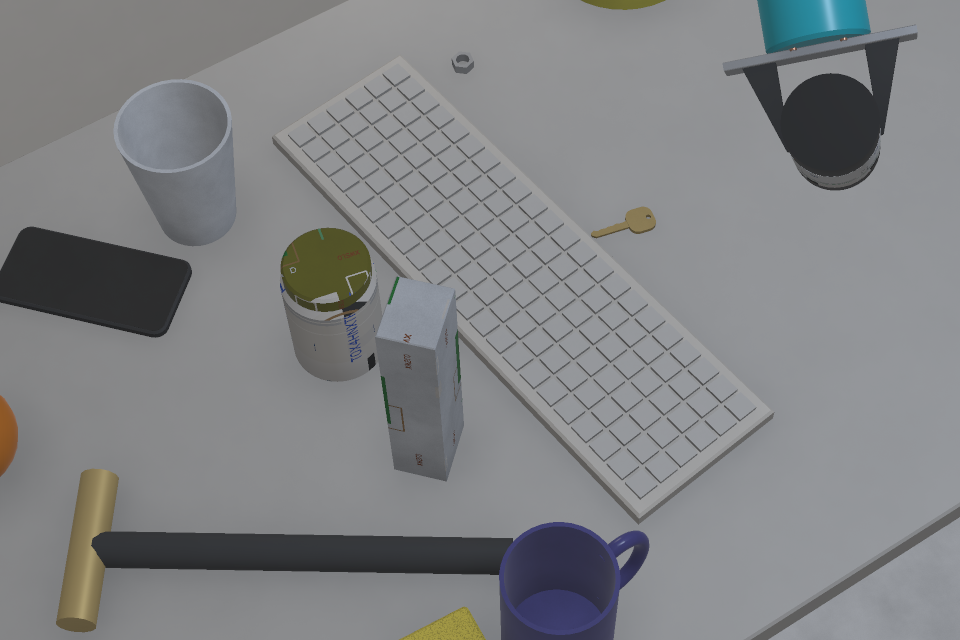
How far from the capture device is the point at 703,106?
1.379 m

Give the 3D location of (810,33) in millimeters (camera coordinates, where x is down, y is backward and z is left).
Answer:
(-190, -1133, -219)

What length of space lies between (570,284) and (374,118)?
0.220m

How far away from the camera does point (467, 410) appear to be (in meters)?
1.239

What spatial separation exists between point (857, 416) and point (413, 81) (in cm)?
44.3

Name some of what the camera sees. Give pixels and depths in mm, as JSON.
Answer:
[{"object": "keyboard", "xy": [526, 287], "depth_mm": 1272}, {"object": "nut", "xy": [460, 58], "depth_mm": 1406}]

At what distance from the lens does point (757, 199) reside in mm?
1330

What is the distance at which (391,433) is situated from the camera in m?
1.166

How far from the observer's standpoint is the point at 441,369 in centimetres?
108.9

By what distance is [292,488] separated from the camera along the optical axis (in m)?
1.209

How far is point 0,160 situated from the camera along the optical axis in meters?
1.864

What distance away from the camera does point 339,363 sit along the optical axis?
48.21 inches

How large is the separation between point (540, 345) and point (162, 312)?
0.934 feet

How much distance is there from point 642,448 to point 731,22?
417mm

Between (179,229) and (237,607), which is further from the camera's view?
(179,229)

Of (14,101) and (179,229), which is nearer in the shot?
(179,229)

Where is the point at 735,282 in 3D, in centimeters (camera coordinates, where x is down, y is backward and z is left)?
(-2.8, -129.1, -19.3)

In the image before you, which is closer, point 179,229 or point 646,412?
point 646,412
